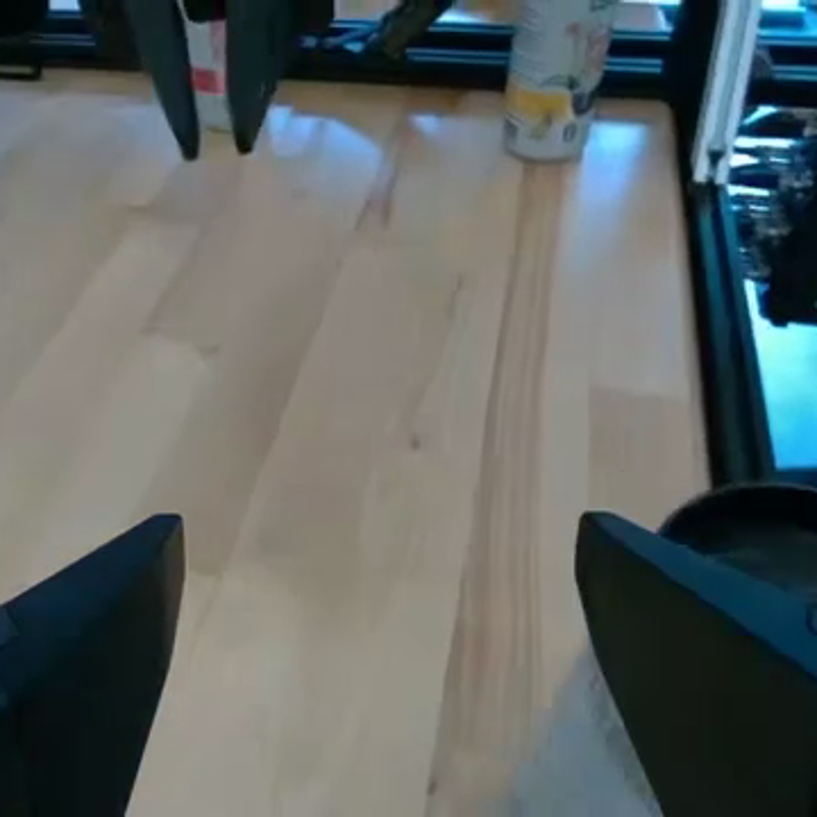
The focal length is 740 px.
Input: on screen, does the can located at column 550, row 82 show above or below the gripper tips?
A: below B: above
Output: B
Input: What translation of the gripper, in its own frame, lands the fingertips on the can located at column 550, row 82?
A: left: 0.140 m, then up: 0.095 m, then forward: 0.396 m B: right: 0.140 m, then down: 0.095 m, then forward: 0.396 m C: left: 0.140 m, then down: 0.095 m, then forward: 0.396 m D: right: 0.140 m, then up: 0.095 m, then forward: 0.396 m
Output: D
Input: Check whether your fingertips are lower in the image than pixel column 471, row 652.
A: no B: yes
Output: A
